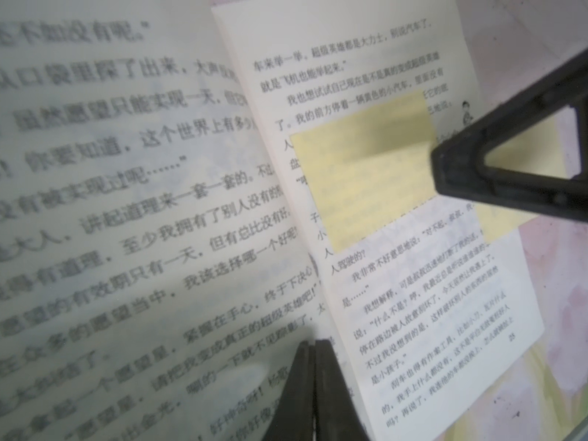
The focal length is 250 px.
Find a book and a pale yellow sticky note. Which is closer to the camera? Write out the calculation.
Book: at (156, 267), depth ≈ 7.4 cm
Pale yellow sticky note: at (364, 155), depth ≈ 11.2 cm
Comparison: 7.4 < 11.2
Closer: book
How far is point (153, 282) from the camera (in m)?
0.07
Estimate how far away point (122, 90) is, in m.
0.07
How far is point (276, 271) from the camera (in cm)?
9.0
